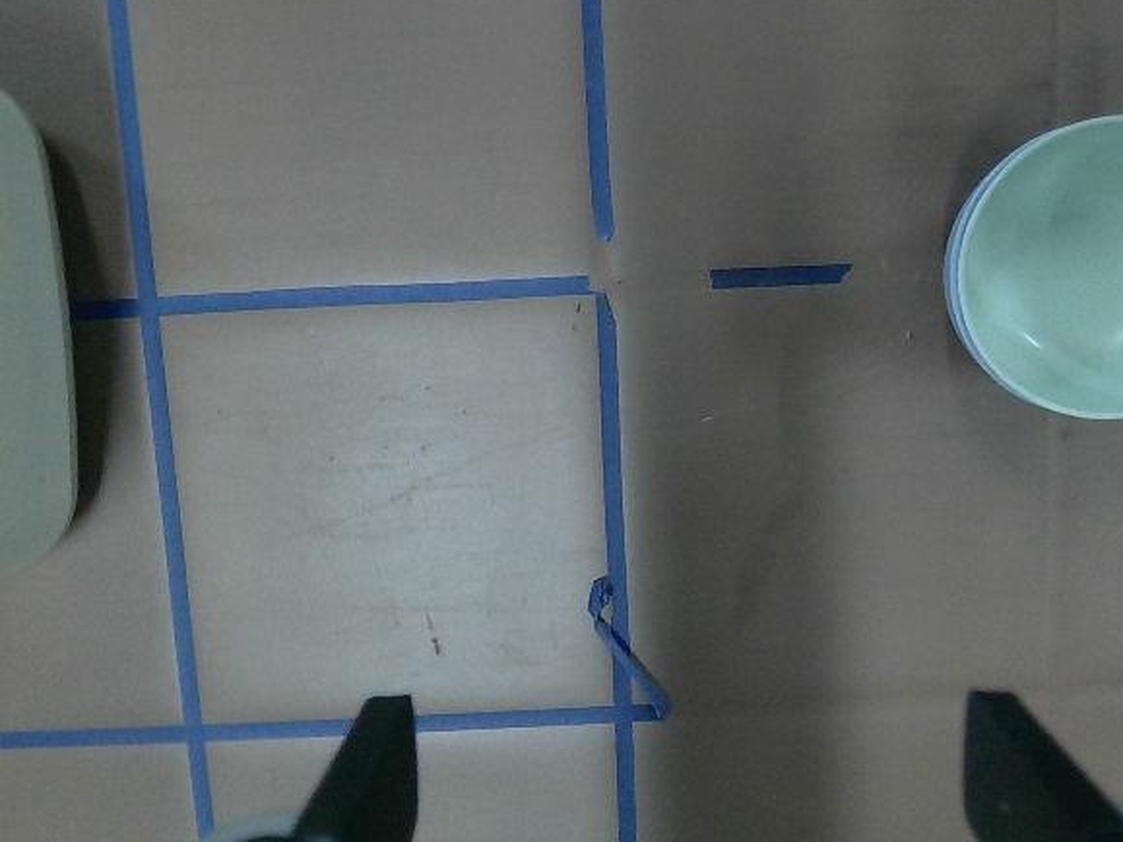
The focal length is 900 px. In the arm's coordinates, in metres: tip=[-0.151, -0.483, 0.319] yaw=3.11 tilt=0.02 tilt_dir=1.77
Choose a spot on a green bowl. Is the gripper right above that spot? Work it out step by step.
Green bowl: at (1092, 260)
Going straight down, the gripper lands at: (647, 413)
Error right in the image ≈ 0.231 m
Error up in the image ≈ 0.078 m
Image right, in the arm's axes = (cos(yaw), sin(yaw)) = (cos(3.11), sin(3.11)) = (-1.000, 0.032)
Image up, in the arm's axes = (-sin(yaw), cos(yaw)) = (-0.032, -1.000)
Move = error right · image right + error up · image up = 0.231 · (-1.000, 0.032) + 0.078 · (-0.032, -1.000) = (-0.233, -0.071) m
New position = tip + move = (-0.151, -0.483) + (-0.233, -0.071) = (-0.384, -0.554) m
Distance to move = √((-0.233)² + (-0.071)²) = 0.244 m
Lined up (within 0.02 m)? 0.244 ≥ 0.02, so no
